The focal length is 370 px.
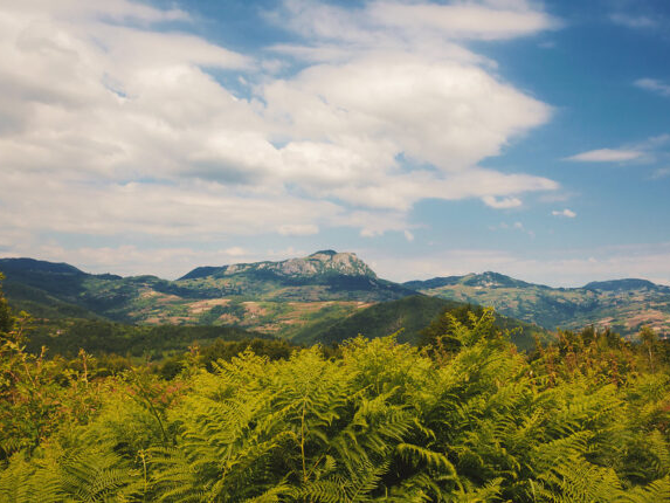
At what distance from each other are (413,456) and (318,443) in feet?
2.13

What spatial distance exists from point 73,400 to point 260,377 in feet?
8.52

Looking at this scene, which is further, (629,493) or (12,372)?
(12,372)

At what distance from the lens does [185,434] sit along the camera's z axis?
2455 millimetres

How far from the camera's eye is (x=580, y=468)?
88.6 inches

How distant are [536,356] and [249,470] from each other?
8440mm

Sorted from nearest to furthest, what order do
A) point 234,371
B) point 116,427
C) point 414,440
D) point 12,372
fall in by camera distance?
point 414,440
point 116,427
point 234,371
point 12,372

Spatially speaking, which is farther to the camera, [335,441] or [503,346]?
[503,346]

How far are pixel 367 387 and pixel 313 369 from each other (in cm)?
46

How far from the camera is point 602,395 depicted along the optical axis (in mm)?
3085

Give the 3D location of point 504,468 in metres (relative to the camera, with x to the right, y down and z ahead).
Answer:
(1.23, 1.56, 2.51)

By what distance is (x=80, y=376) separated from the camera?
553cm

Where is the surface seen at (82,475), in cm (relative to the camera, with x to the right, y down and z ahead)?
(-163, 147, 261)

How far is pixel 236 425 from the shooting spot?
8.18ft

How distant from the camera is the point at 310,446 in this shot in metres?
2.59

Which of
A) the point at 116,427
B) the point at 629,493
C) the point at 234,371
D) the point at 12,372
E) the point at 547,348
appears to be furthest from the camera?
the point at 547,348

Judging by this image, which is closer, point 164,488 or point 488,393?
point 164,488

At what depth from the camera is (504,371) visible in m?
3.20

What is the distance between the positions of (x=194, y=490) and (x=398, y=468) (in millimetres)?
1303

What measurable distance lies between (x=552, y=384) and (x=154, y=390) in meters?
5.37

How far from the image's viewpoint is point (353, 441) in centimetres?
238

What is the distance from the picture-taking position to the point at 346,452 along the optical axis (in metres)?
2.28

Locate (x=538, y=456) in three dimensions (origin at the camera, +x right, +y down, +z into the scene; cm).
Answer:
(143, 144, 242)
